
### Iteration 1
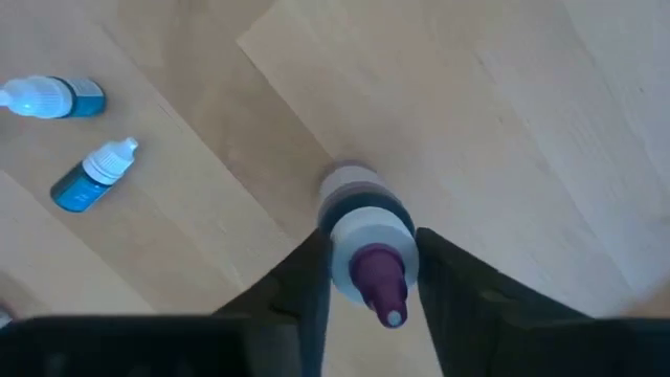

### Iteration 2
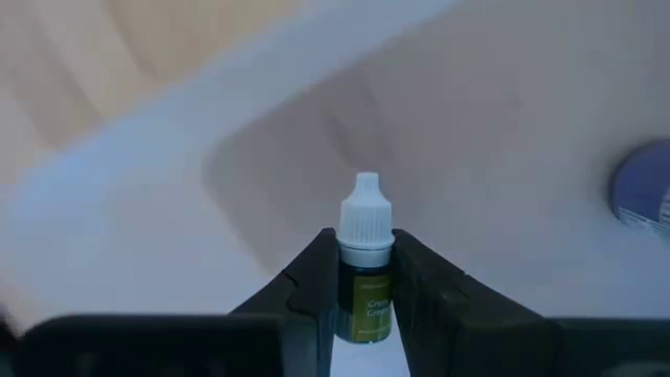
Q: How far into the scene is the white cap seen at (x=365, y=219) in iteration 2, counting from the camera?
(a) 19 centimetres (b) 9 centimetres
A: b
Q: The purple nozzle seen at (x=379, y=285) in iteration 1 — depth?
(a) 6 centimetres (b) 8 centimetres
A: b
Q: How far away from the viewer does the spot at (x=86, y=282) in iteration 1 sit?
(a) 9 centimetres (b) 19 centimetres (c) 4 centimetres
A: b
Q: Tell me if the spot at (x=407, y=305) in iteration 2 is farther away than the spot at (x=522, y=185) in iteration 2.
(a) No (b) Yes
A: a
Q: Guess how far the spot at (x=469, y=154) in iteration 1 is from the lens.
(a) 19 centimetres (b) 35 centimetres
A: a
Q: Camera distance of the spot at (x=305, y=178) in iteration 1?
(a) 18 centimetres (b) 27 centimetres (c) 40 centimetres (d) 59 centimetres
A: a
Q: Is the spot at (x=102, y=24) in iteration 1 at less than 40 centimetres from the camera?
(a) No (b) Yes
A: b
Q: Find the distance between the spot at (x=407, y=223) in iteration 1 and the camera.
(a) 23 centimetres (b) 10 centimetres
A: b
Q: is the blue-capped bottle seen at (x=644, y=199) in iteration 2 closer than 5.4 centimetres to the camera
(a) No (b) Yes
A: a
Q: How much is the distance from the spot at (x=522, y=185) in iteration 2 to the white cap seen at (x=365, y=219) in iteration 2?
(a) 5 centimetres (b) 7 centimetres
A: b
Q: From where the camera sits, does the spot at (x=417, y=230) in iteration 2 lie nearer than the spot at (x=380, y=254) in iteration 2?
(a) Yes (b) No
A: b
